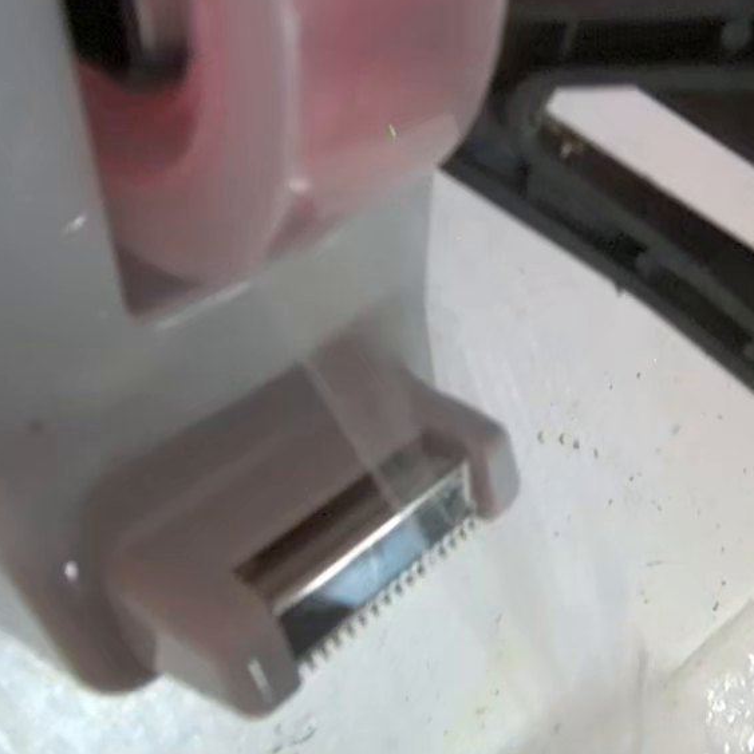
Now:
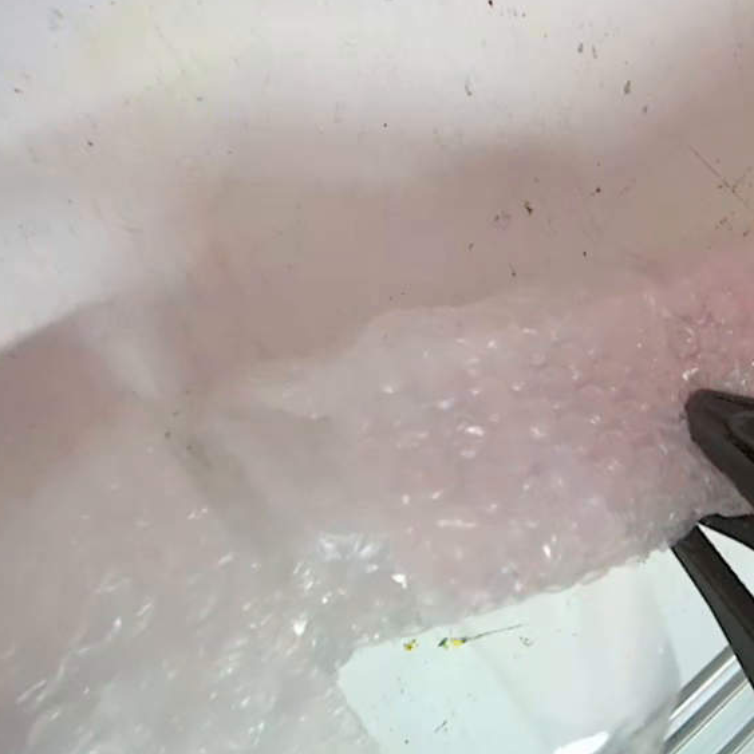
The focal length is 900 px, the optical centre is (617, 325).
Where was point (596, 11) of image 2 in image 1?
out of view
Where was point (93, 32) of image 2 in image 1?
out of view
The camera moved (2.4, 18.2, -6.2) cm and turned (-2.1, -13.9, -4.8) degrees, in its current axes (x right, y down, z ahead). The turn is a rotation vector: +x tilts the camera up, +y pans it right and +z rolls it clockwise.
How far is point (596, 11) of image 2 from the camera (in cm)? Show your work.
In image 1: out of view, so can't triangulate
Depth by eye ~ 25.5 cm
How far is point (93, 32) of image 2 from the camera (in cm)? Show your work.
In image 1: out of view, so can't triangulate
Depth by eye ~ 18.2 cm
